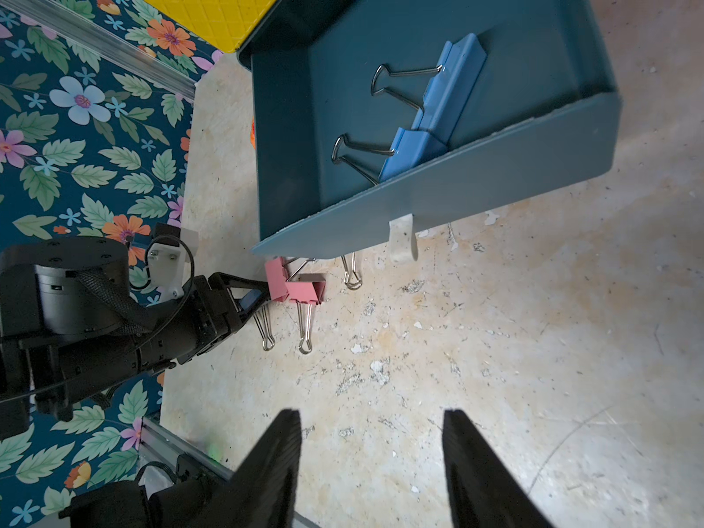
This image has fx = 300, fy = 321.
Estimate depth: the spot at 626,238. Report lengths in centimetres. 17.0 centimetres
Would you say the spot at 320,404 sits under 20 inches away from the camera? Yes
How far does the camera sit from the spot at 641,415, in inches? 6.3 inches
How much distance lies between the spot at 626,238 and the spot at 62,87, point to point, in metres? 0.939 metres
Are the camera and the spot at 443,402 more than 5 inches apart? Yes
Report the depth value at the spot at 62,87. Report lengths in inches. 24.6 inches
